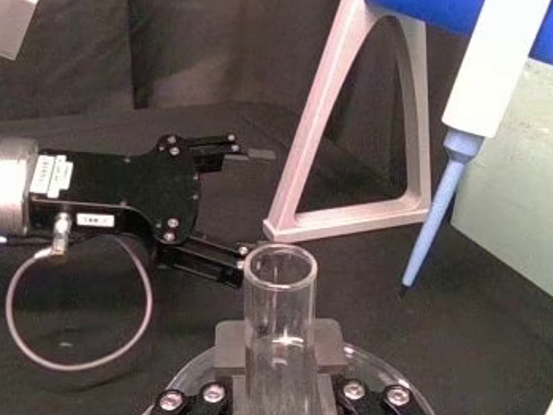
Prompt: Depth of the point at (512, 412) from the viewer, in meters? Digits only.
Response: 0.406

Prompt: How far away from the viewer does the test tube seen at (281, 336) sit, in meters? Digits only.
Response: 0.141

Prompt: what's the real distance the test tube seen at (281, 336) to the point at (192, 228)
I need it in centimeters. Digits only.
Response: 22.0

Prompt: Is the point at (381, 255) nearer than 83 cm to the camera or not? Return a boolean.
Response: True

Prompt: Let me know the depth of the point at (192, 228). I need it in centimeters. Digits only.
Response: 35.5

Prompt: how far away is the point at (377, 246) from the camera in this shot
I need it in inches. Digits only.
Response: 22.0

